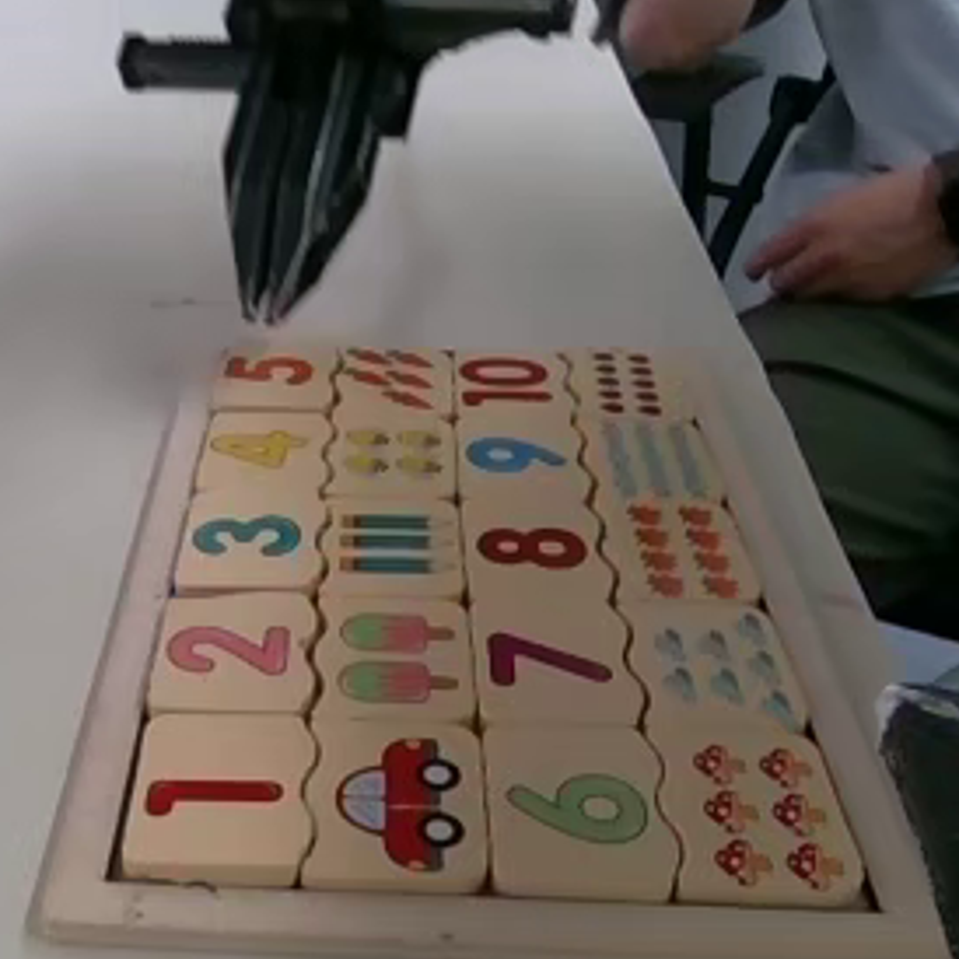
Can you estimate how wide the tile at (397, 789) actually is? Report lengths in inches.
~1.1 in.
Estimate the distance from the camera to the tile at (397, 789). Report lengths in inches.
~8.7 in.
